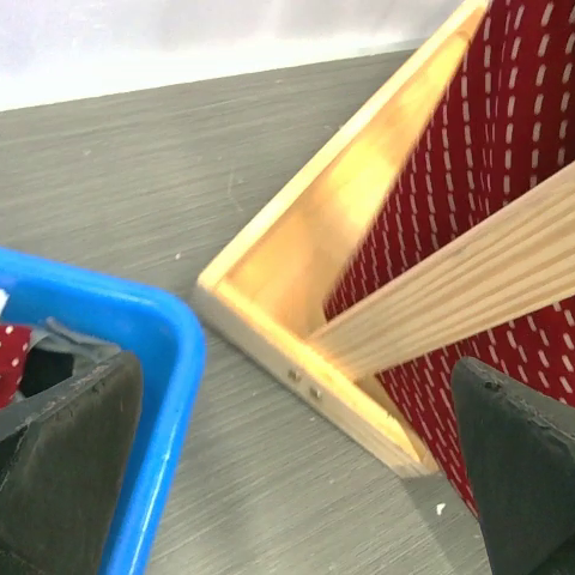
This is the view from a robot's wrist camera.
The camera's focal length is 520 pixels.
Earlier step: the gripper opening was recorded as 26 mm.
Input: 3 inches forward along the gripper axis — would that still leave it short of the blue basket at (156, 318)?
Output: Yes
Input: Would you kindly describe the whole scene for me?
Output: A blue container holding some items sits on a grey, wood-grained surface at the left. At the right is a light wooden frame with dark red fabric patterned with pale dashes. Two dark gripper fingers reach in from the lower corners.
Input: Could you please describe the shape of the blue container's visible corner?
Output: Smoothly rounded
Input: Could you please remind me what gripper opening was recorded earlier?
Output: The recorded gripper opening was 26 mm.
Input: Estimate the left/right move needed to align the gripper with the blue basket at (156, 318). In inches, please.
Output: 3.4 to the left
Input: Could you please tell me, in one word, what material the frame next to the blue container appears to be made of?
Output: Wood
